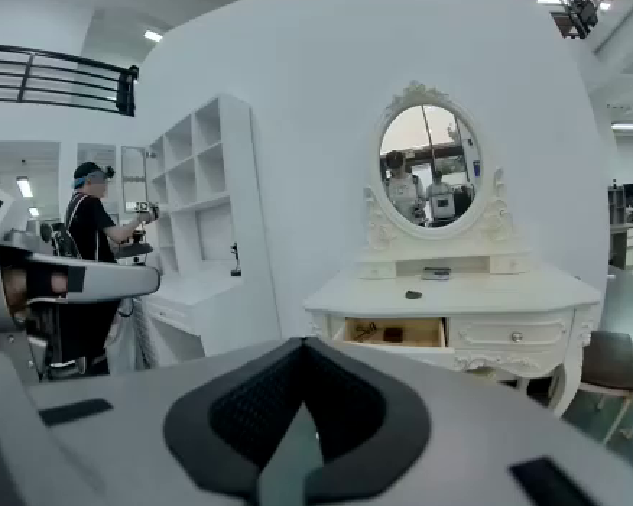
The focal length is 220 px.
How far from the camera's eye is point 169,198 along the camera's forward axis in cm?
141.6

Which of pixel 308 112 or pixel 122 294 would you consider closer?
pixel 122 294

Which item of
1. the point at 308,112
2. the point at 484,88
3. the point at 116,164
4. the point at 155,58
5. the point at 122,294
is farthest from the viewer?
the point at 155,58

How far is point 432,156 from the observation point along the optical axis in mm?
875

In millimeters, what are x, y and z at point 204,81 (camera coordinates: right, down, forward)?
(-929, -1423, 1364)

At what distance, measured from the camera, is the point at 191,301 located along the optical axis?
0.956 m

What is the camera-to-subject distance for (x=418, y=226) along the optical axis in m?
0.940

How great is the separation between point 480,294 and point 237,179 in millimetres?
1258

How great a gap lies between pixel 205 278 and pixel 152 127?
1.982 meters

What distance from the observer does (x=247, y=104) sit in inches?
48.01

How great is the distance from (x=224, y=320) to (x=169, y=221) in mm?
1007

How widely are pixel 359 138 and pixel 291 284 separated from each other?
93.8 centimetres

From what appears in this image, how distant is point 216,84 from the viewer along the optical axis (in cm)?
131.9

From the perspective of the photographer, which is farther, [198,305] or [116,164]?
[116,164]

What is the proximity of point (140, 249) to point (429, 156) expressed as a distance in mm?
2282

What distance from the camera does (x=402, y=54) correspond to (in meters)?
0.787

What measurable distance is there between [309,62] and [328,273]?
1240 mm

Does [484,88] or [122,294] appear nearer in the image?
[122,294]

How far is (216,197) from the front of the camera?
1.165m

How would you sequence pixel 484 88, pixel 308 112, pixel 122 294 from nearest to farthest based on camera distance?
pixel 122 294 < pixel 484 88 < pixel 308 112

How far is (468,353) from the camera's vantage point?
1.910 ft

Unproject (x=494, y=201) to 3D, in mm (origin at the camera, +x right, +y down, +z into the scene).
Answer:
(755, -196, 770)

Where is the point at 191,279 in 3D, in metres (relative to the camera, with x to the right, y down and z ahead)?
(-0.844, 0.196, 1.355)
